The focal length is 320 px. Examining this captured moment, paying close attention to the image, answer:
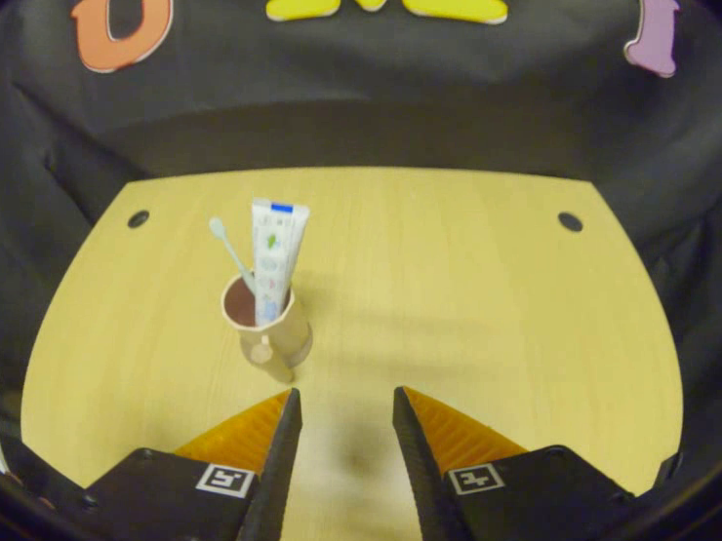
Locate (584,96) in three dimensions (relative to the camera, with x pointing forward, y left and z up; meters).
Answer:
(0.343, -0.388, 0.329)

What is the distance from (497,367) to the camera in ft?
1.123

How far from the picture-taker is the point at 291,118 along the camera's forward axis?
1.538ft

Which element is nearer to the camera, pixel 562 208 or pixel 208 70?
pixel 208 70

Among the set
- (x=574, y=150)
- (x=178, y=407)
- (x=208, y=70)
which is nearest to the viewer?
(x=178, y=407)

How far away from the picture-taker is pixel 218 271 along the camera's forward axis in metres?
0.437

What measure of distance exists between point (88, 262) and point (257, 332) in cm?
50.3

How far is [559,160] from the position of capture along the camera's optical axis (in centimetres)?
49.7

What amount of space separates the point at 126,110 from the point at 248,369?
600 mm

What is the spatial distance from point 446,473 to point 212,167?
2.237 ft

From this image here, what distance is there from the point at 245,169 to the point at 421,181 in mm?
357

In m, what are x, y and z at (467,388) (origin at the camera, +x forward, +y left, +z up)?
(0.329, -0.126, -0.158)

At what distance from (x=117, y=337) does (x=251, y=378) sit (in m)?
0.244

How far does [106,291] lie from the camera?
0.414 m

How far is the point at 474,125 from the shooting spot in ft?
1.502

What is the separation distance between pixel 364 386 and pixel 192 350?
0.230 m

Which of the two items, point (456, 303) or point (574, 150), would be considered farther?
point (574, 150)

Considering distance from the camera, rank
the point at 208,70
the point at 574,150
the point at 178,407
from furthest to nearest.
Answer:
1. the point at 574,150
2. the point at 208,70
3. the point at 178,407

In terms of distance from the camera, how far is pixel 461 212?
1.632ft

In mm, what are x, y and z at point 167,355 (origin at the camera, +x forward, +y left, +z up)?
(354, 263, -135)

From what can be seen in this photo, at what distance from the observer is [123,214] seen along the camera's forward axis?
527mm

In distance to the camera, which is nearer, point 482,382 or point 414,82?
point 482,382

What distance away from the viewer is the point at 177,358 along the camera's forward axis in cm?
35.2
